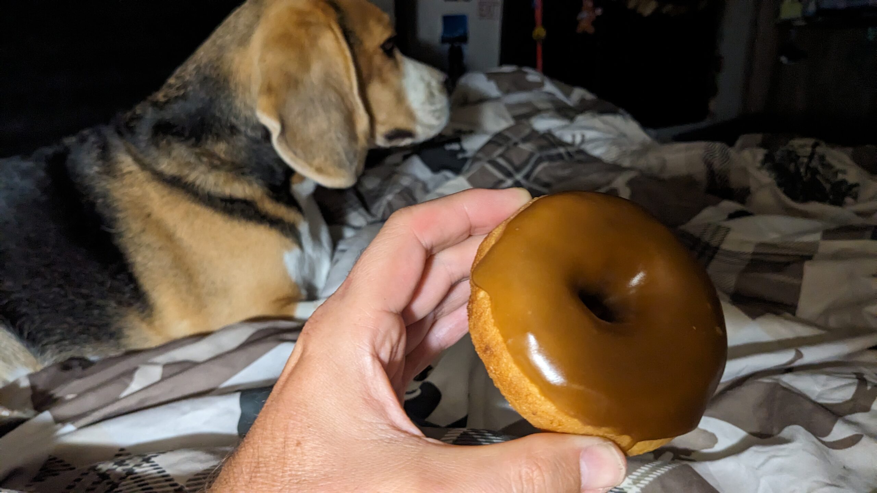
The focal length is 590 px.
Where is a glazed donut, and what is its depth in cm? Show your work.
Location: (597, 321)
Edge pixels: (500, 226), (697, 418)
Apparent span = sqrt((697 - 500)**2 + (418 - 226)**2) = 275 px
Real span ~ 8.6 cm
Depth = focal length * real span / apparent span = 590 * 8.6 / 275 = 18.5 cm
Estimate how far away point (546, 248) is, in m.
0.188
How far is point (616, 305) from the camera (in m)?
0.200
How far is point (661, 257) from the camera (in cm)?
19.8
